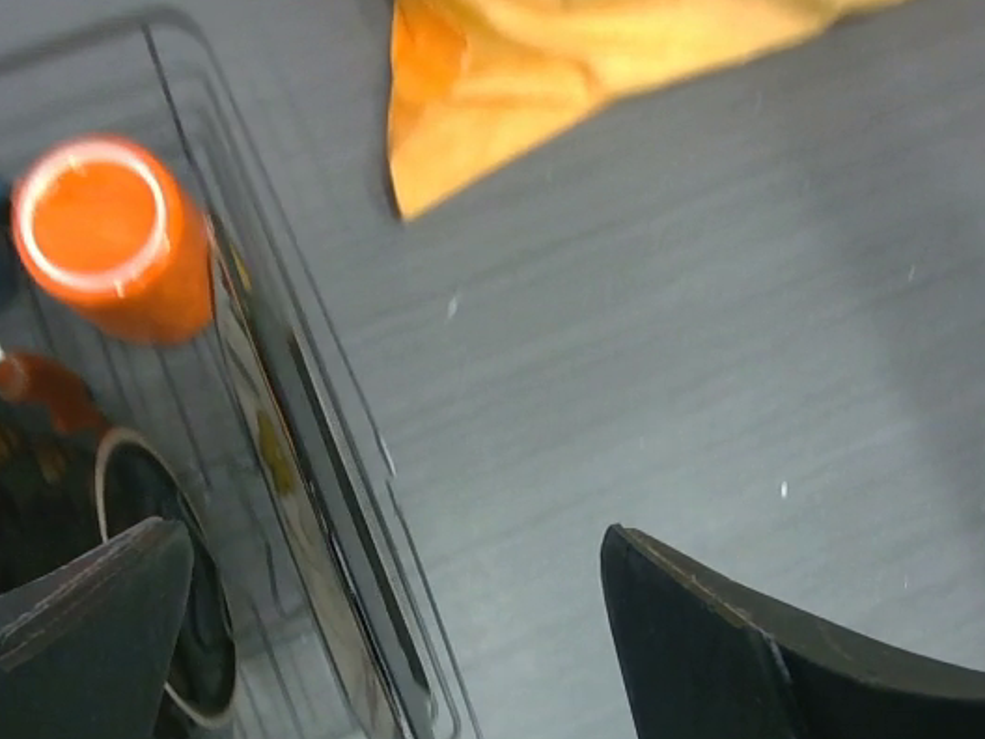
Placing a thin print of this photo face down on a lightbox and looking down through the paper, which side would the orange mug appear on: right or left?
Right
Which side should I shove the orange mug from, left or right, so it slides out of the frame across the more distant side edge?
Left
